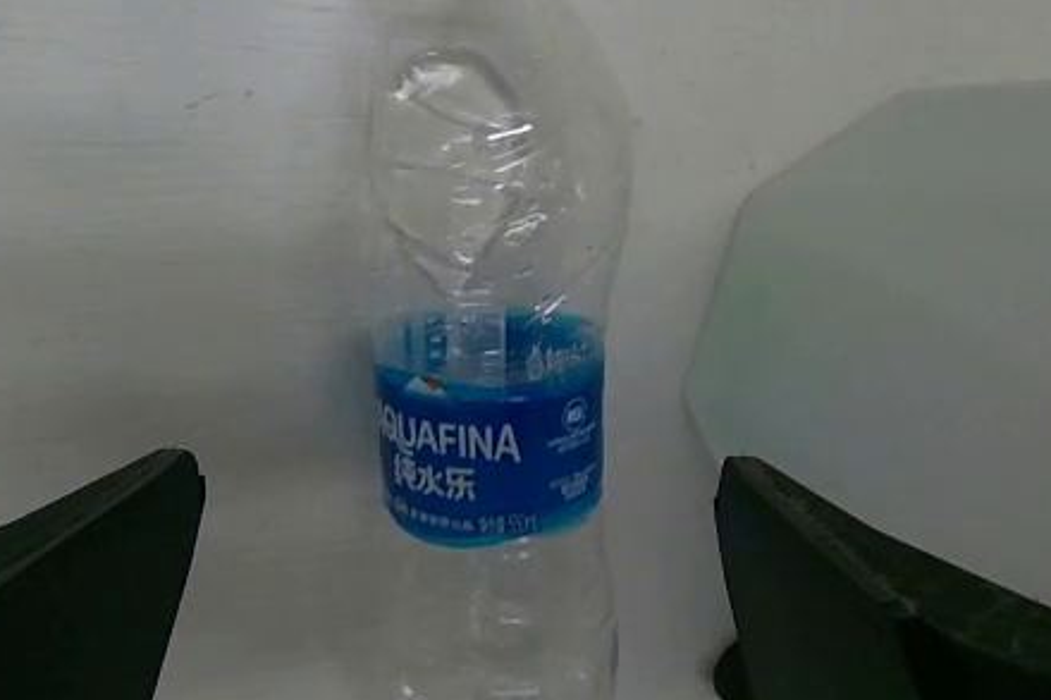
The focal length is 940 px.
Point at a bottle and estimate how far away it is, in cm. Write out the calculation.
Position in the image: (529, 275)
Endpoints: (373, 332), (603, 332)
Size in the image = 603 − 373 = 230 px
Actual size ≈ 5.7 cm
Depth = focal length × actual size ÷ size in the image = 940 × 5.7 ÷ 230 = 23.3 cm
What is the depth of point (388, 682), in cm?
29.7
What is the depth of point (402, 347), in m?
0.221
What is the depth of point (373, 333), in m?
0.240
